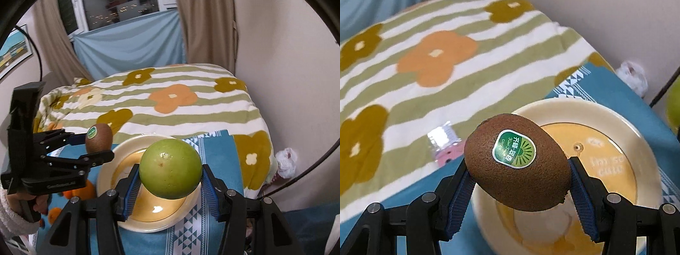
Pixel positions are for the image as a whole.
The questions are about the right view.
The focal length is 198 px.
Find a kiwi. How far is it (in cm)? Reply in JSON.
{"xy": [517, 162], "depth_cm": 8.9}
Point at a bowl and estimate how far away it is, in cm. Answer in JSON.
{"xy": [648, 150], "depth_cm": 19.0}
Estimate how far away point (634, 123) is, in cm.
24.7
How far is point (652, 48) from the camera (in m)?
0.61
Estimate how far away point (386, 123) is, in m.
0.44
